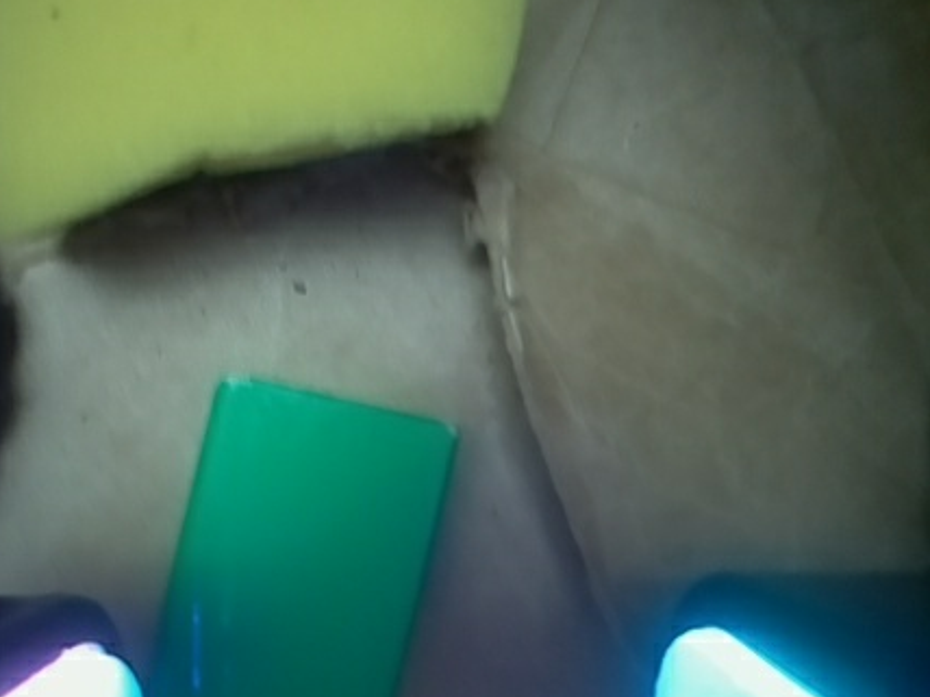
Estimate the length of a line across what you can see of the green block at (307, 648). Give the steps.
True size ~ 2.8 cm
Opposite edges: (166, 614), (398, 671)
Size in pixels = sqrt((398 - 166)**2 + (671 - 614)**2) = 239 px
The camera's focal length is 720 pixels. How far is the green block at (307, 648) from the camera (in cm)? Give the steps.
Distance = focal length * true size / size in pixels = 720 * 2.8 / 239 = 8.4 cm
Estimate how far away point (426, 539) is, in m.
0.083
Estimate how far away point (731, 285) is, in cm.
9.4
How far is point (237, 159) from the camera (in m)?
0.066
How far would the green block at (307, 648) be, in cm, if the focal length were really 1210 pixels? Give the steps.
Distance = focal length * true size / size in pixels = 1210 * 2.8 / 239 = 14.2 cm
